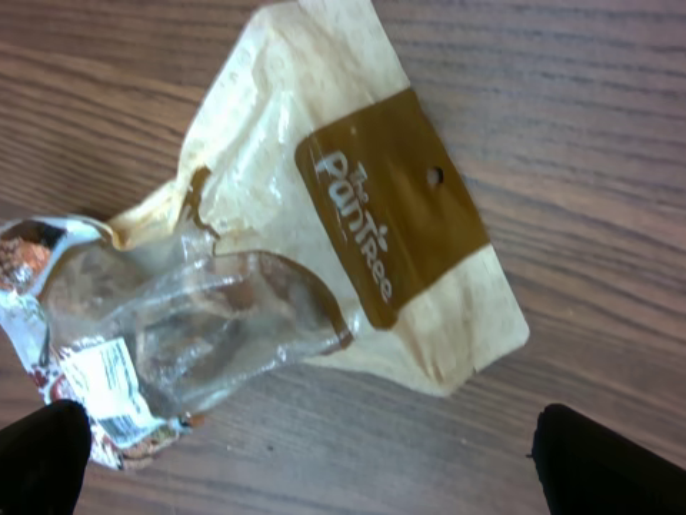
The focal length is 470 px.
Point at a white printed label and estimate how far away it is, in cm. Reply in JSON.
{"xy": [97, 366], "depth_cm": 19.4}
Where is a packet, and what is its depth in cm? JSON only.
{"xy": [305, 255], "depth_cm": 16.1}
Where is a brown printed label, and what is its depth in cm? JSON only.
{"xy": [393, 205], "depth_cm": 16.0}
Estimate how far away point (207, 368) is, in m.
0.18
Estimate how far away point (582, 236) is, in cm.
17.8
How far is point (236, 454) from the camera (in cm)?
22.8
